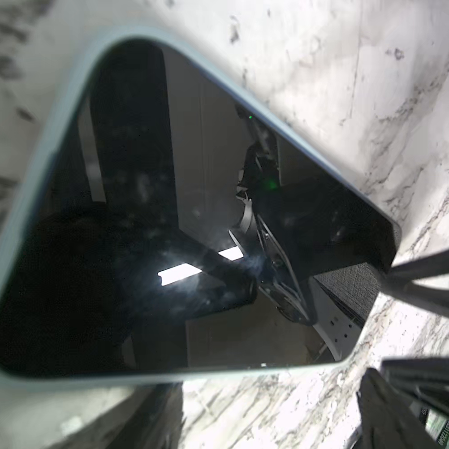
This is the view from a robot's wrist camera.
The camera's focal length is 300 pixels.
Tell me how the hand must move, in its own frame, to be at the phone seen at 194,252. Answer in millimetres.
Left by 20 mm, up by 39 mm and forward by 14 mm.
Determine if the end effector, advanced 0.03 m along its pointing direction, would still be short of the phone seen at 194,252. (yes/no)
No.
